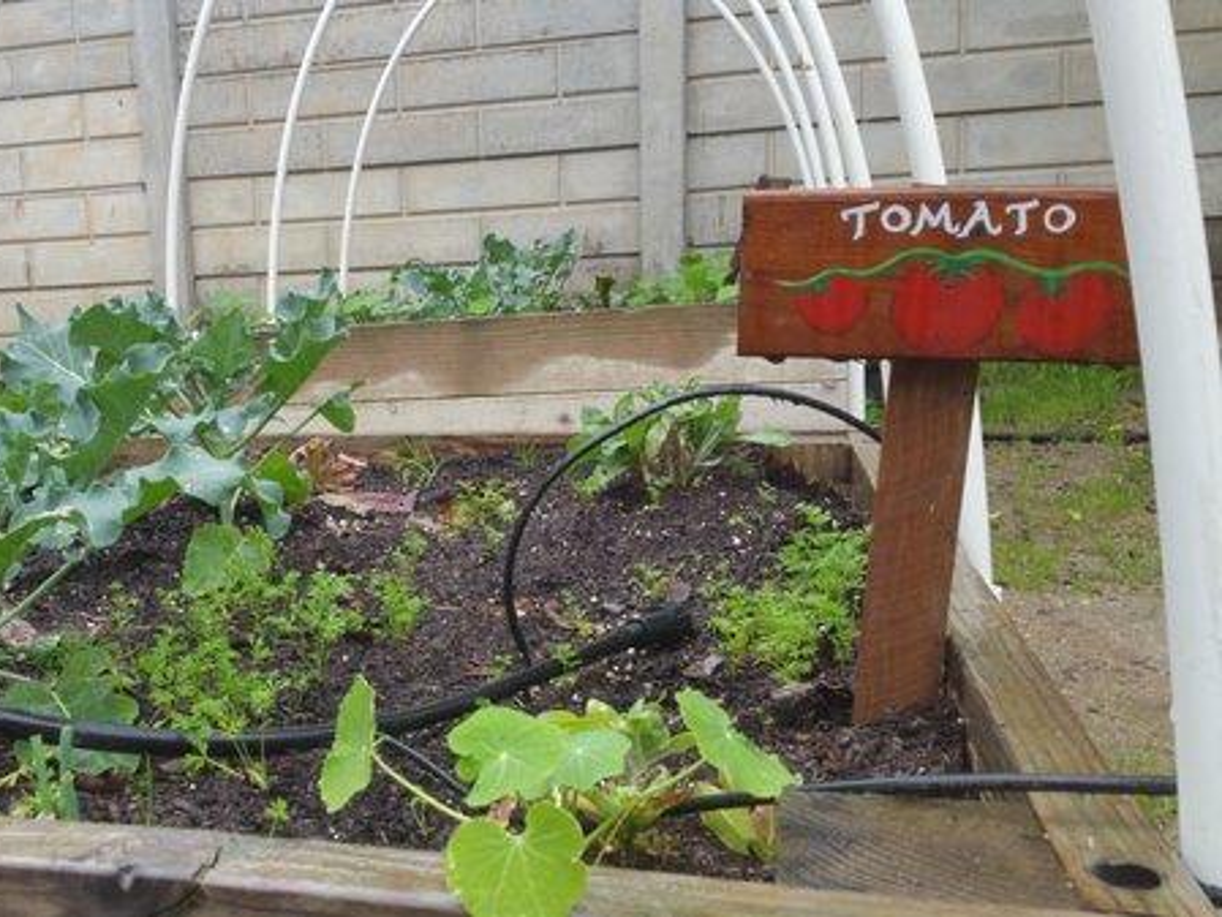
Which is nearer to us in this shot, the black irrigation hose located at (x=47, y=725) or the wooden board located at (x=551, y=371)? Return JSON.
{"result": "black irrigation hose"}

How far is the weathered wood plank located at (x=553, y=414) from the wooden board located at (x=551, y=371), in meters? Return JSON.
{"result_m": 0.06}

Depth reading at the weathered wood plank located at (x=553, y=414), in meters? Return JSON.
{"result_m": 2.48}

